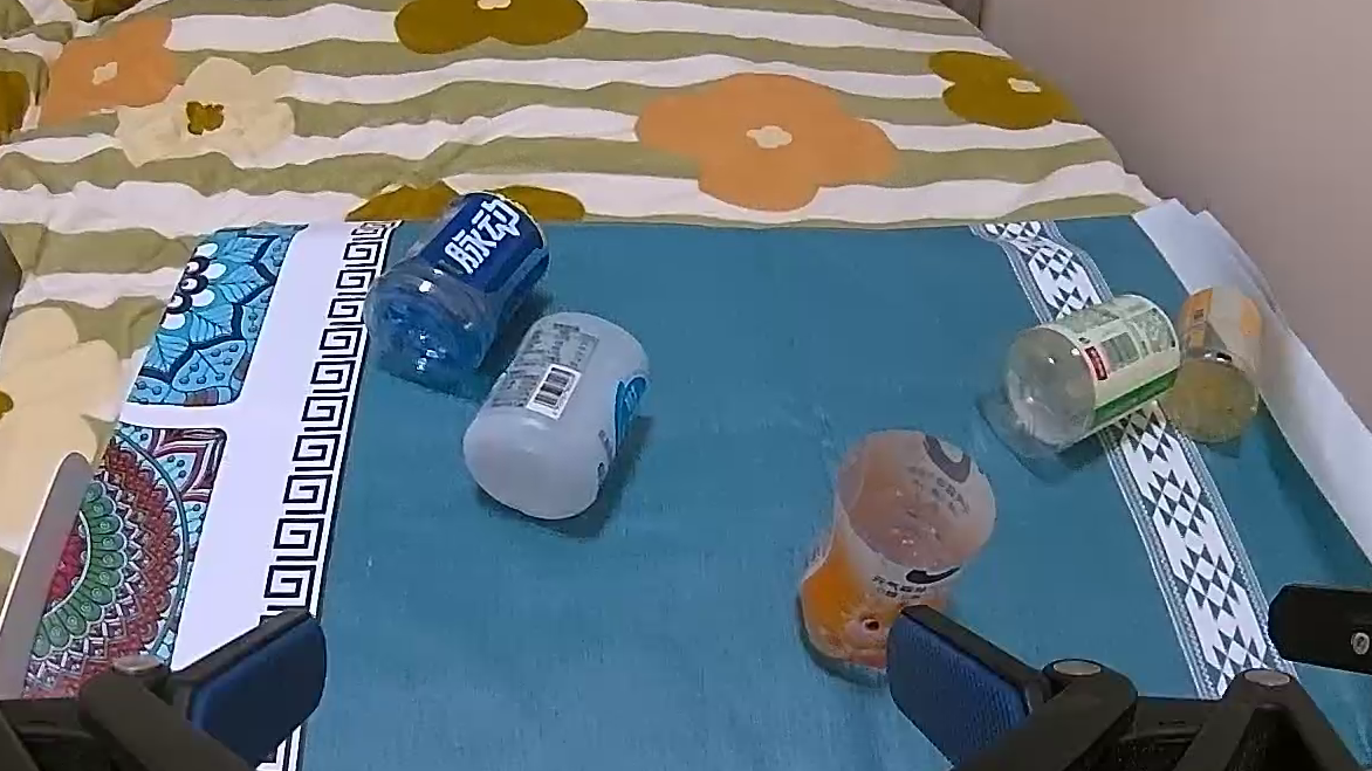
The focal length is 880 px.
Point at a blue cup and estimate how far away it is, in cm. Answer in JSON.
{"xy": [454, 291], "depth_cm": 39.8}
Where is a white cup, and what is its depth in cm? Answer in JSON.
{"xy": [560, 414], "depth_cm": 34.6}
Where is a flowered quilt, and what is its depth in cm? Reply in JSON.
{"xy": [507, 75], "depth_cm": 101.0}
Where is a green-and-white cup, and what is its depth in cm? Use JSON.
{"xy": [1092, 367], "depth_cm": 37.4}
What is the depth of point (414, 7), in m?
1.118
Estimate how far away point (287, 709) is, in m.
0.124
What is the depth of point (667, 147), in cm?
91.9
